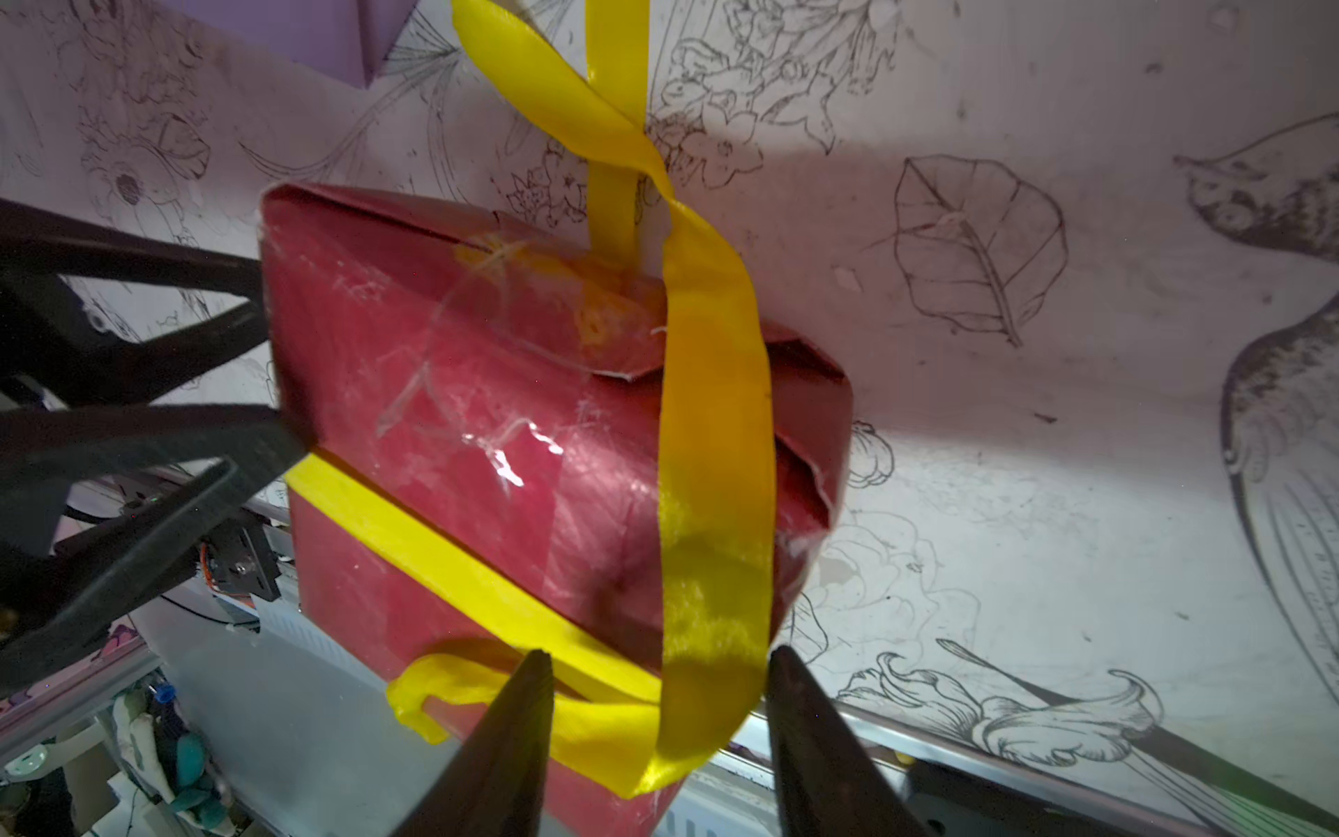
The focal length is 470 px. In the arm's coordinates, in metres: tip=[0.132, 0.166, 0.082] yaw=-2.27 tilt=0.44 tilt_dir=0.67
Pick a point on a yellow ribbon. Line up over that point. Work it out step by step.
Yellow ribbon: at (634, 734)
Spot straight below the gripper: (660, 678)
Gap right in the image: about -0.005 m
Gap up in the image: about -0.016 m
Image right, in the arm's axes = (cos(yaw), sin(yaw)) = (cos(-2.27), sin(-2.27)) = (-0.644, -0.765)
Image up, in the arm's axes = (-sin(yaw), cos(yaw)) = (0.765, -0.644)
Move = gap right * image right + gap up * image up = -0.005 * (-0.644, -0.765) + (-0.016) * (0.765, -0.644) = (-0.009, 0.014) m
New position = tip + move = (0.132, 0.166) + (-0.009, 0.014) = (0.123, 0.180) m
Distance to move = sqrt((-0.009)^2 + 0.014^2) = 0.017 m
Already lined up (within 0.02 m)? 0.017 < 0.02, so yes
